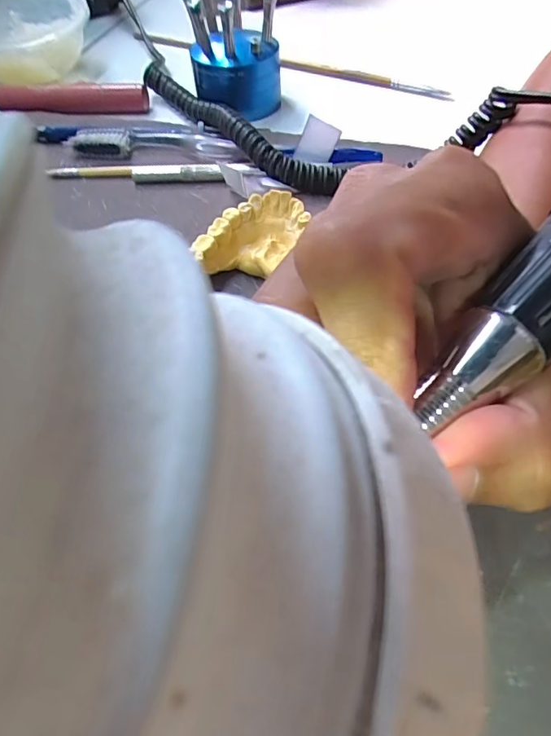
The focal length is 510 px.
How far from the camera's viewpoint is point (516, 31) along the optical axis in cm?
55.2

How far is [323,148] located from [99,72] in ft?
0.758

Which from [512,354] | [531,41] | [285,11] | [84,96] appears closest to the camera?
[512,354]

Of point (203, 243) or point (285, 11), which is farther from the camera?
point (285, 11)

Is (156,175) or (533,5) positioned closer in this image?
(156,175)

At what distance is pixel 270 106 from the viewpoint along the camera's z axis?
34.0 cm

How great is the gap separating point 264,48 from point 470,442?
1.020ft

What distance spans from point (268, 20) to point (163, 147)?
104mm

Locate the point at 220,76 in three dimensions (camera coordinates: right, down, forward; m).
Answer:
(-0.034, -0.184, 0.321)

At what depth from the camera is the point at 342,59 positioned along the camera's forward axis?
0.562 m

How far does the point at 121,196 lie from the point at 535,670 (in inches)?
11.07

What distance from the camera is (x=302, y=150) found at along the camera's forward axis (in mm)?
293

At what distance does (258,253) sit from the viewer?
238mm

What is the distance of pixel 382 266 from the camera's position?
0.294ft

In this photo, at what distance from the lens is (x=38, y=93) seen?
0.351 meters

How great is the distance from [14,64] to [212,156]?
0.570ft

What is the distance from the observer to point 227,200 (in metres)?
0.285

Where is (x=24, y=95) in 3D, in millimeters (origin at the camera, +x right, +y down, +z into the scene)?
(-173, -187, 353)

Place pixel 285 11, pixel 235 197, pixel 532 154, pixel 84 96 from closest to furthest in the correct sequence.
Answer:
pixel 532 154 → pixel 235 197 → pixel 84 96 → pixel 285 11

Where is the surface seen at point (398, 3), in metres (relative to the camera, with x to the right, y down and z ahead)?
(0.121, -0.357, 0.491)

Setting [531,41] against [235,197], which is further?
[531,41]

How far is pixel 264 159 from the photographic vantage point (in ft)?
0.931
